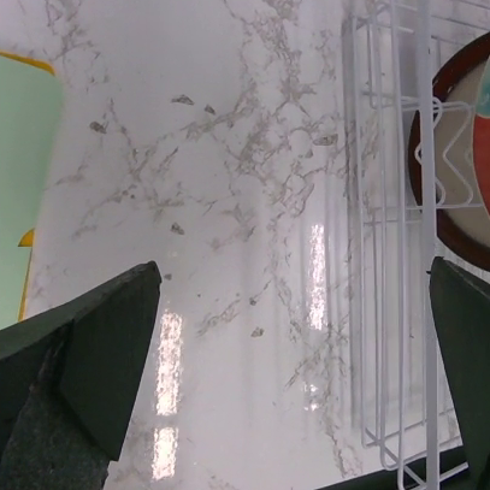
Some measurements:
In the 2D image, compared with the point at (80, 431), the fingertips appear higher.
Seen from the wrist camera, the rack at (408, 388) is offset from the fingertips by 4.4 inches to the right.
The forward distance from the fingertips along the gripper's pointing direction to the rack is 3.1 inches.
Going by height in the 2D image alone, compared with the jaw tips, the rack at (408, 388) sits lower.
